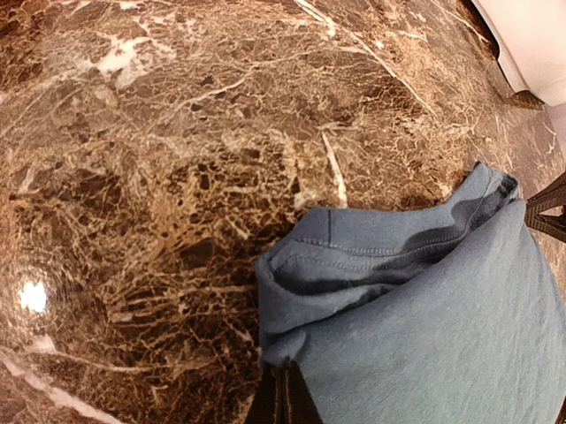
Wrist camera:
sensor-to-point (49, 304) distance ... 8 cm
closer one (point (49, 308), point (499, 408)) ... point (49, 308)
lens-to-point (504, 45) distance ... 29 cm
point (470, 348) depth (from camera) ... 13 cm
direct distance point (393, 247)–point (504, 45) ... 39 cm
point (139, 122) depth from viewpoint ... 10 cm
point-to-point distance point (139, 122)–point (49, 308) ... 7 cm
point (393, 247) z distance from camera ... 13 cm
